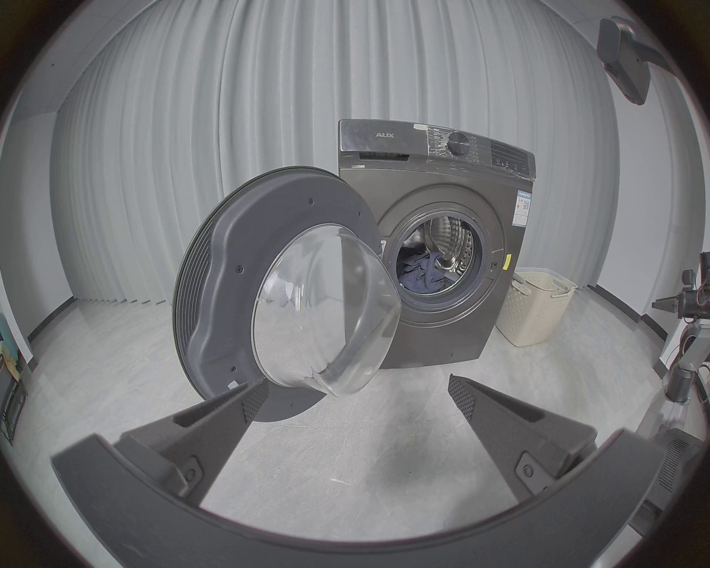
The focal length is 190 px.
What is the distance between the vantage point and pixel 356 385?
265 millimetres

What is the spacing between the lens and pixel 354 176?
42.5 cm

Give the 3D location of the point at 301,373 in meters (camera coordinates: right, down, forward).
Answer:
(-0.067, 0.114, 0.226)

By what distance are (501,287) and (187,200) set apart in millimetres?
1583

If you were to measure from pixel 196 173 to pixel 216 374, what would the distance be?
114.1cm

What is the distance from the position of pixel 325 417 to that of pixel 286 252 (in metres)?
0.594

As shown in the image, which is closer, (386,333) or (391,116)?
(386,333)

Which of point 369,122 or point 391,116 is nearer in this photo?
point 369,122

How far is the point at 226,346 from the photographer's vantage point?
184 millimetres

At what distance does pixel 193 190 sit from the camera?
2.585 feet

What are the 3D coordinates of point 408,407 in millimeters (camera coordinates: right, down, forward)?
(190, 436, 592)

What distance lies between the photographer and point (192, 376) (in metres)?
0.165

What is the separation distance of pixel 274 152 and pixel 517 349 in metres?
1.590

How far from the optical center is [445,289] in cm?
65.9

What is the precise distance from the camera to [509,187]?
419 mm

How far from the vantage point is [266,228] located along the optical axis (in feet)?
0.642

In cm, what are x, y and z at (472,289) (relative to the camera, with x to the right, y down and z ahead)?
(39.1, 1.8, 57.7)

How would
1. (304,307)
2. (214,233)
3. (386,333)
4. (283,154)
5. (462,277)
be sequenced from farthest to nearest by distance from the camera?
(283,154) > (462,277) > (386,333) > (304,307) > (214,233)

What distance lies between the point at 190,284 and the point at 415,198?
48.9 centimetres

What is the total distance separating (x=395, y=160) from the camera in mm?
408

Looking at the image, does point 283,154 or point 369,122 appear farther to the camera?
point 283,154

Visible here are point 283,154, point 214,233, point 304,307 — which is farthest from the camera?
point 283,154

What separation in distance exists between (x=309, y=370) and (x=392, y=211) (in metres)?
0.413
